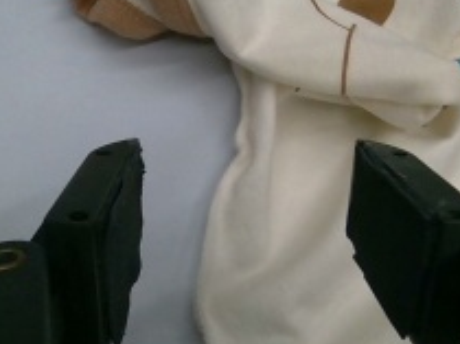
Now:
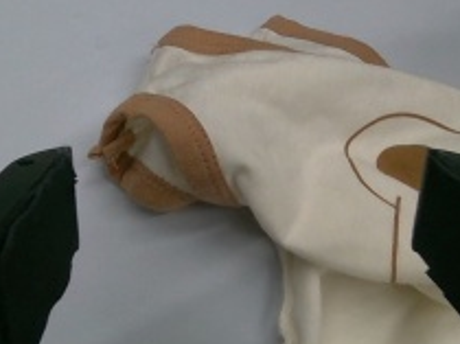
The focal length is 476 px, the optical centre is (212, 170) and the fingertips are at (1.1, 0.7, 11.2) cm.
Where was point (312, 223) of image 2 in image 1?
[269, 42]
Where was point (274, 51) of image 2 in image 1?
out of view
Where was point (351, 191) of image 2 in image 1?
[309, 18]
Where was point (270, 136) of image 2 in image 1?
out of view
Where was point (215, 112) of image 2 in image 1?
out of view
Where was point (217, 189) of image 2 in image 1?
[176, 1]
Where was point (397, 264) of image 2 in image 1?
[347, 79]
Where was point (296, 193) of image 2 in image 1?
[256, 18]
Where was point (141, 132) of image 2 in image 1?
out of view
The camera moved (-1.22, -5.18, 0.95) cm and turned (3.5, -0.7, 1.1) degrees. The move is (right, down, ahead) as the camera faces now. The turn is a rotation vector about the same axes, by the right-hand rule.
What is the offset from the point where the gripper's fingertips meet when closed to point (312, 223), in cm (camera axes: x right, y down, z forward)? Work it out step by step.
Same point in image 1: (269, 42)
Lens distortion: small
Without the rotation = (269, 42) rotated by (-3.5, 0.7, -1.1) degrees = (272, 71)
Shift in y = 71 − 223 = -152 px
Pixels from centre = 71 − 170 = -99 px
Depth = (focal length × move down − pixels from centre × move ahead) / shift = (476 × (-5.18) − (-99) × 0.95) / (-152) = (-2465.68 − (-94.05)) / (-152) = -2371.63 / (-152) = 15.6 cm
Right of the camera = (x − centre x) × depth / focal length = (312 − 212) × 15.6 / 476 = 3.3 cm
Down from the camera = (y − centre y) × depth / focal length = (223 − 170) × 15.6 / 476 = 1.7 cm
Offset = (right, down, depth) − fingertips = (3.3, 1.7, 15.6) − (1.1, 0.7, 11.2) = (2.2, 1.0, 4.4) cm
Would the fingertips close on that exact spot? no
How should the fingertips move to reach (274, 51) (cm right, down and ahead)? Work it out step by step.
Same point in image 1: out of view, so can't triangulate
Depth ≈ 18.4 cm
Right of the camera = (x − centre x) × depth / focal length = (274 − 212) × 18.4 / 476 = 2.4 cm
Down from the camera = (y − centre y) × depth / focal length = (51 − 170) × 18.4 / 476 = -4.6 cm
Offset = (right, down, depth) − fingertips = (2.4, -4.6, 18.4) − (1.1, 0.7, 11.2) = (1.3, -5.3, 7.2) cm
Would the fingertips close on that exact spot? no
